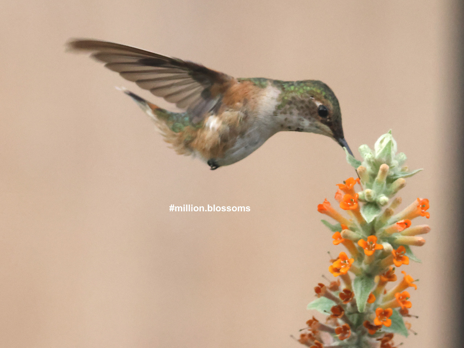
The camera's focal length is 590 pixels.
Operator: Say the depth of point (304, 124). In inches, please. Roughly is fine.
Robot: I'd say 7 in.
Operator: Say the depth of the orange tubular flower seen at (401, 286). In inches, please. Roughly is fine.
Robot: I'd say 7 in.
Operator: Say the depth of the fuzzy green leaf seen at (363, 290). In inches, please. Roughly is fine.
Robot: I'd say 6 in.
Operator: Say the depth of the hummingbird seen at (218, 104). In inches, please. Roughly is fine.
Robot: I'd say 8 in.
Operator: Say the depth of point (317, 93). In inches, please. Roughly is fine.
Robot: I'd say 7 in.
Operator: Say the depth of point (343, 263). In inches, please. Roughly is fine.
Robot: I'd say 6 in.
